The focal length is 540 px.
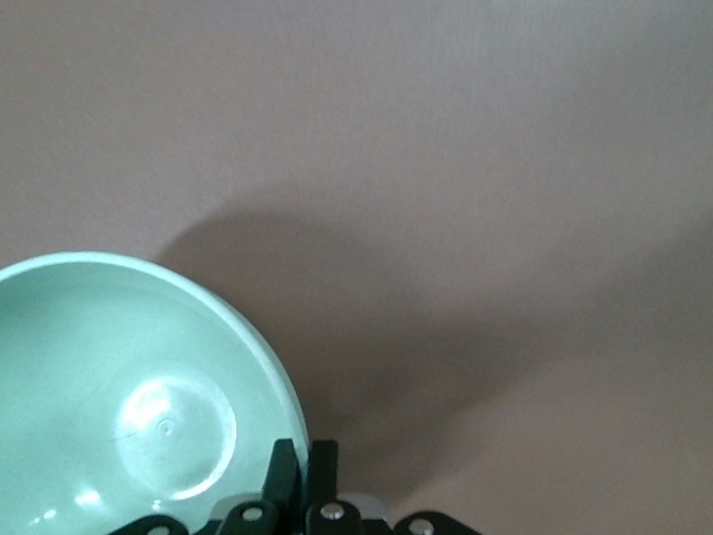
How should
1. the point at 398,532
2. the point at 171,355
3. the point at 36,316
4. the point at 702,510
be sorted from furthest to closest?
the point at 702,510, the point at 171,355, the point at 36,316, the point at 398,532

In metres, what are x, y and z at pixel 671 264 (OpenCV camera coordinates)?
(0.111, -0.001, 0.190)

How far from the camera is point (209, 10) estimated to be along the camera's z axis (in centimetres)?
19.5

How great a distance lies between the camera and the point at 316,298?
0.208 m

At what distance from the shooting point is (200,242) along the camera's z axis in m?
0.209

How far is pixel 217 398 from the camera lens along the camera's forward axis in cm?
18.1

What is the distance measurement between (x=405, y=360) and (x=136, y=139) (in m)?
0.134

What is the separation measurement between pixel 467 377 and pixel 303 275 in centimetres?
7.3

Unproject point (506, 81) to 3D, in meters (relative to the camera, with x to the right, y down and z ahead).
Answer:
(0.052, -0.065, 0.188)

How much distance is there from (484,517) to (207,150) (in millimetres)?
178

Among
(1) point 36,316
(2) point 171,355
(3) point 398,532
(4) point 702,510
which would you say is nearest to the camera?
(3) point 398,532

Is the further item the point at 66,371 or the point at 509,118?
the point at 509,118

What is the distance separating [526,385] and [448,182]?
8.1cm

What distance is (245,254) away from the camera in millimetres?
208

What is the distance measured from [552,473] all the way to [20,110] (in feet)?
0.826

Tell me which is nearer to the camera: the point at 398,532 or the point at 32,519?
the point at 398,532

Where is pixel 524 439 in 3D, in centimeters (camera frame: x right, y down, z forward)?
(6.4, 6.5, 20.5)

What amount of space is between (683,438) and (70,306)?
215mm

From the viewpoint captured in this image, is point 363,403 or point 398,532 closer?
point 398,532

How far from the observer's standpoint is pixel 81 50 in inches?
7.98

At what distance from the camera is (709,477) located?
199mm

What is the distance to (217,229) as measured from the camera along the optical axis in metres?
0.207

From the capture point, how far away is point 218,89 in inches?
7.85
